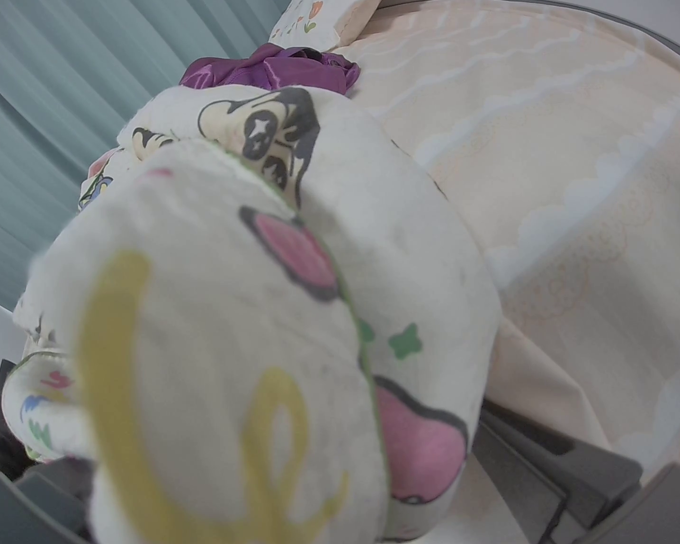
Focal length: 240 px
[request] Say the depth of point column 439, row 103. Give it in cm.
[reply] 15.3 centimeters
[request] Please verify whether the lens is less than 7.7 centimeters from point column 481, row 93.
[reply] No
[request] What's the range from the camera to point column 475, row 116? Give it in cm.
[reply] 13.0 centimeters
